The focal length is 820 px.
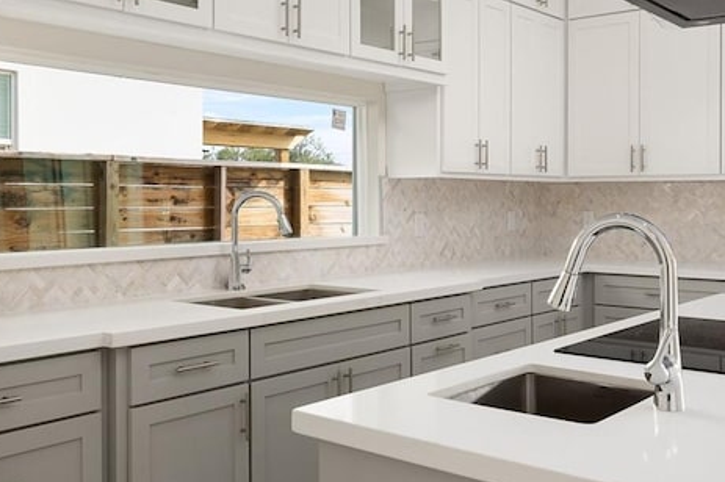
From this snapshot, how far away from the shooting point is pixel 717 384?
1583 millimetres

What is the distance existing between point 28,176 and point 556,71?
302 cm

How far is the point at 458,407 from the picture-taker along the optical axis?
1.44 meters

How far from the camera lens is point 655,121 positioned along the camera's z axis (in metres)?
4.42

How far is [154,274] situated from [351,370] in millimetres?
805

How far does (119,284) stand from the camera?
2.96 metres

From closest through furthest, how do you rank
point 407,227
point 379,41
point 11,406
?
point 11,406
point 379,41
point 407,227

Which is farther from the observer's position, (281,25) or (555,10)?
(555,10)

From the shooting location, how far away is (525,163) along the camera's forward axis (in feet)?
14.6

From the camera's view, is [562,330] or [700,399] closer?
[700,399]

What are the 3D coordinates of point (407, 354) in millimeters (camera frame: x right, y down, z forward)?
(179, 444, 3233)

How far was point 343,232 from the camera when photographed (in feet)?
13.0

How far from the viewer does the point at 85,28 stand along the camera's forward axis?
253cm

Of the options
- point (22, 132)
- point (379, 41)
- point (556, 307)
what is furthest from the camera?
point (379, 41)

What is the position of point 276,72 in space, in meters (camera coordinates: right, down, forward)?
(-0.37, -0.72, 3.52)

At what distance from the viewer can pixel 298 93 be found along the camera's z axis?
3.64m

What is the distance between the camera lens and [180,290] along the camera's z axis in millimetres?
3152

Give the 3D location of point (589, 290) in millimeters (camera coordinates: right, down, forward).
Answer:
(1230, 267, 4419)

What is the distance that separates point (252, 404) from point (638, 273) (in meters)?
2.41

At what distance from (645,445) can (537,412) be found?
1.95 feet

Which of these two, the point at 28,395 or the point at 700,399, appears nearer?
the point at 700,399

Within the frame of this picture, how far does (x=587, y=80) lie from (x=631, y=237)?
99cm

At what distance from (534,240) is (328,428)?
4052mm
